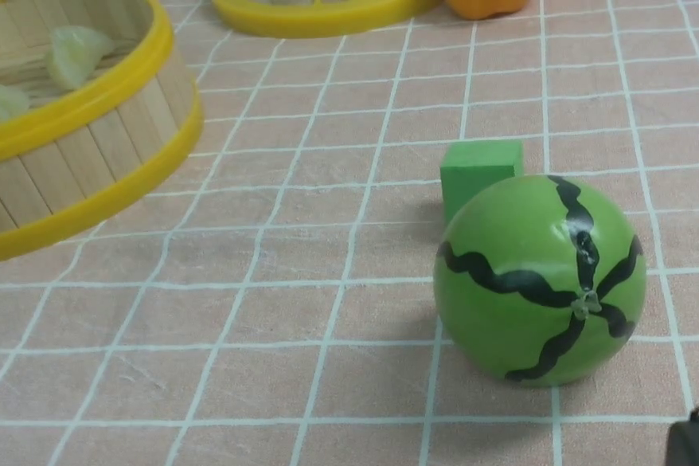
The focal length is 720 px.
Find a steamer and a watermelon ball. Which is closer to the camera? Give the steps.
Steamer: at (53, 174), depth ≈ 37.5 cm
Watermelon ball: at (540, 275), depth ≈ 23.2 cm
Comparison: 23.2 < 37.5
Answer: watermelon ball
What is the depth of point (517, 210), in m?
0.240
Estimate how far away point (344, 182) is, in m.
0.405
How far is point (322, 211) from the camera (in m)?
0.387
